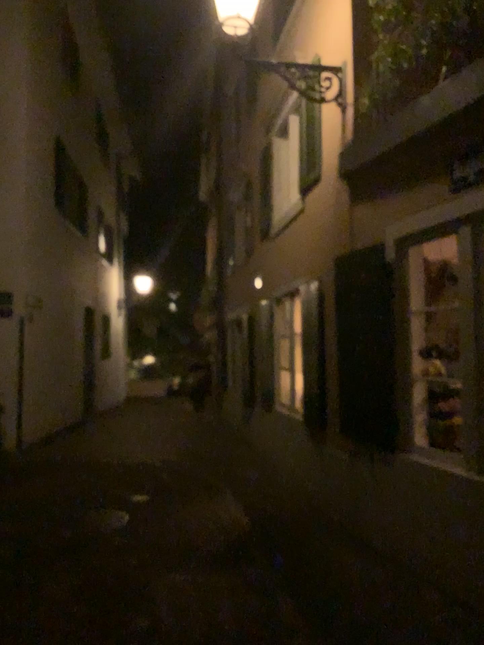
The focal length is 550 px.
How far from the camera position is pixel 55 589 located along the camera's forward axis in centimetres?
368

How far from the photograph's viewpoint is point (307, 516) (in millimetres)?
4957

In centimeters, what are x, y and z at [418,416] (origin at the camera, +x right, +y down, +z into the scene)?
(127, 72, 393)

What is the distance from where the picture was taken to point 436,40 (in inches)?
126

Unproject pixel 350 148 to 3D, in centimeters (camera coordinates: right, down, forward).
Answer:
(88, -134, 439)

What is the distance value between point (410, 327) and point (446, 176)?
110 cm

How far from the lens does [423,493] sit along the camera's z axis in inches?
141

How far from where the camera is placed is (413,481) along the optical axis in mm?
3676

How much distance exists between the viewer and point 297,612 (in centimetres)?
329

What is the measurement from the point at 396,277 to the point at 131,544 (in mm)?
3030

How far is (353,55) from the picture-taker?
4.59 metres

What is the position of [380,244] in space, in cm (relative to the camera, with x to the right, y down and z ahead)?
(106, -54, 416)

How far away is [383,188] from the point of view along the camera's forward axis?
4.09 metres

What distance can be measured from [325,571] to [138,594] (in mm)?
1278

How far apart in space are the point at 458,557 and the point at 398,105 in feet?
9.68

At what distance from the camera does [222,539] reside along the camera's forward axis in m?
4.61
